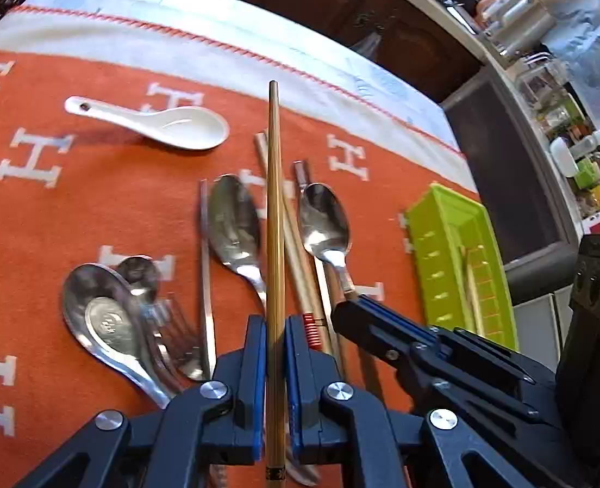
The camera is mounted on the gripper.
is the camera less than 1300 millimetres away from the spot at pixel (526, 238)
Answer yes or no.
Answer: yes
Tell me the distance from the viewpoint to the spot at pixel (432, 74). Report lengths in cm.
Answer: Estimated at 89.5 centimetres.
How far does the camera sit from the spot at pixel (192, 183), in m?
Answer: Looks like 0.222 metres.
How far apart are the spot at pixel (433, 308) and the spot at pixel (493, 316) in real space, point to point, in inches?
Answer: Roughly 4.3 inches in a straight line.
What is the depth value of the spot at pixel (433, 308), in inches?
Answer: 11.6 inches, roughly.
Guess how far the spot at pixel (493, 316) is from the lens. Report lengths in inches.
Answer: The camera is 13.2 inches from the spot at pixel (493, 316).
